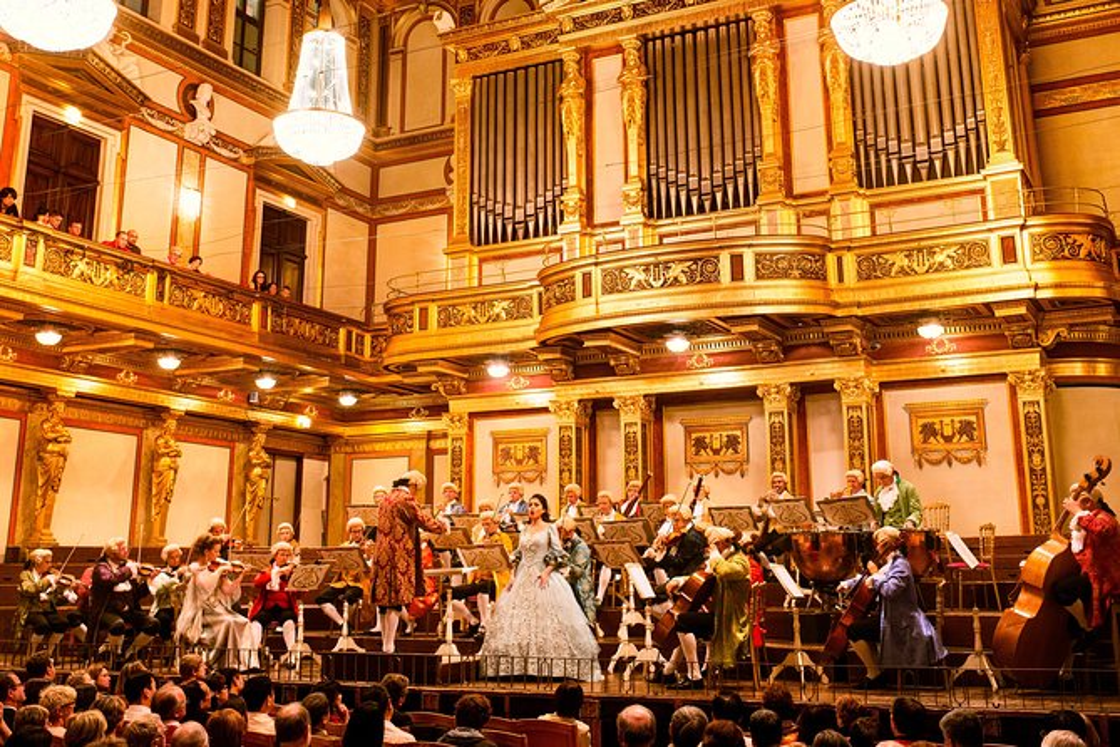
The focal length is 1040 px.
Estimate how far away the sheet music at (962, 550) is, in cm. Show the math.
Endpoints: (946, 531), (976, 568)
Actual size ≈ 37.8 cm
Size in pixels = √((976 - 946)² + (568 - 531)²) = 48 px
Depth = focal length × actual size / size in pixels = 1040 × 37.8 / 48 = 819.0 cm
